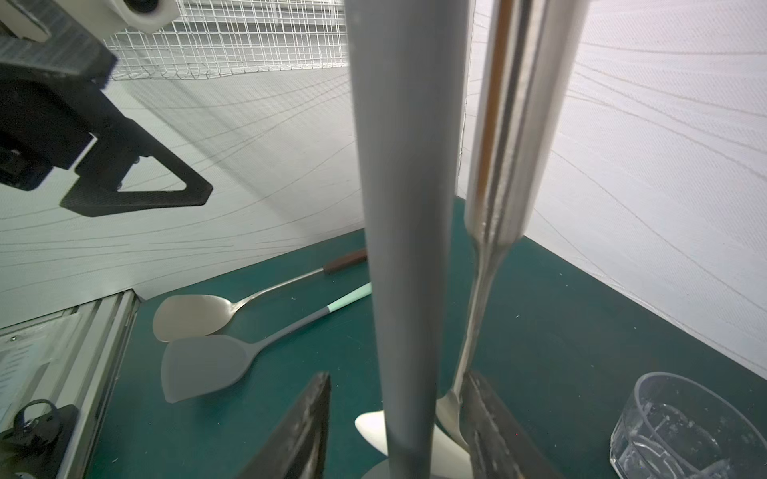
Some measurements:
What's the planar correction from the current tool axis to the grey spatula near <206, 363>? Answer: Left 0.24m and down 0.21m
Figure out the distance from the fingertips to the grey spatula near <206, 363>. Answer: About 0.36m
